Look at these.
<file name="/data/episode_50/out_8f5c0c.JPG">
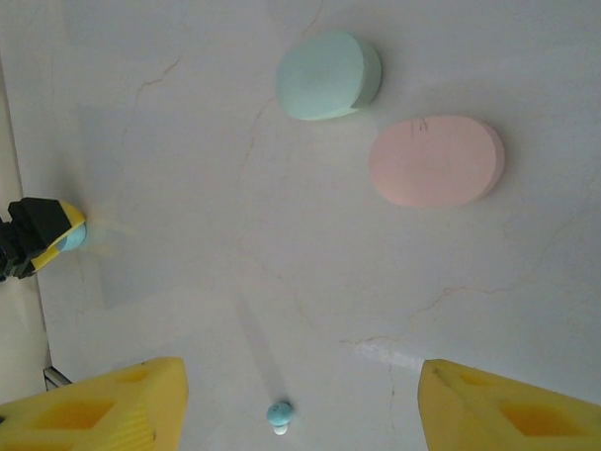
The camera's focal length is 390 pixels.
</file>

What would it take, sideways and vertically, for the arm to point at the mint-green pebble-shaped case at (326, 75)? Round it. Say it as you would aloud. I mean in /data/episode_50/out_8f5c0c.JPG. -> Right: one centimetre, up: six centimetres
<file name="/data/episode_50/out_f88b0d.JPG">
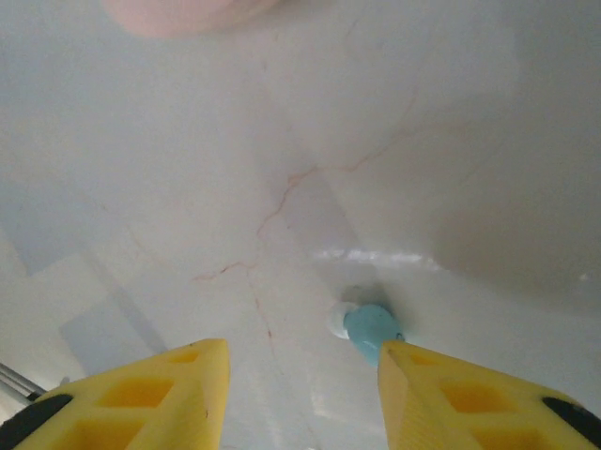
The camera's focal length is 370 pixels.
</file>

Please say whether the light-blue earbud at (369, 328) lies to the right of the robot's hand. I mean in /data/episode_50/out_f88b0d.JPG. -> Yes
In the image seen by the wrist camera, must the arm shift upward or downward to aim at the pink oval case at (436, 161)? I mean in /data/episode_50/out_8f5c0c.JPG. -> Up
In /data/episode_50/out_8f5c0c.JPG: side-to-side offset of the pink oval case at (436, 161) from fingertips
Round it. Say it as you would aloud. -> Right: six centimetres
